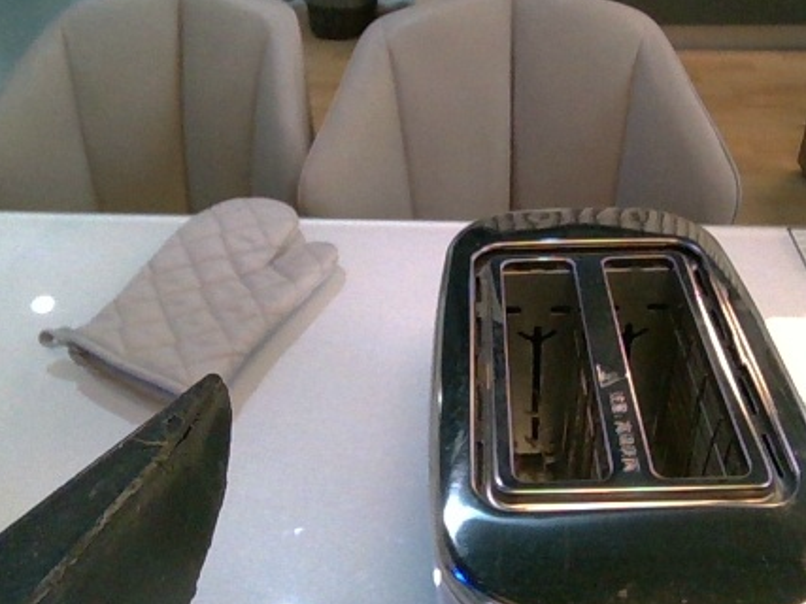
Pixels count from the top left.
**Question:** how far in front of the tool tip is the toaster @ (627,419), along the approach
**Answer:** 151 mm

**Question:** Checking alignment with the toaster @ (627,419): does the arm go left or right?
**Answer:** right

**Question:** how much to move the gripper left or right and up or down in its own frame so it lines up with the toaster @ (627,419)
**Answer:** right by 53 mm / down by 146 mm

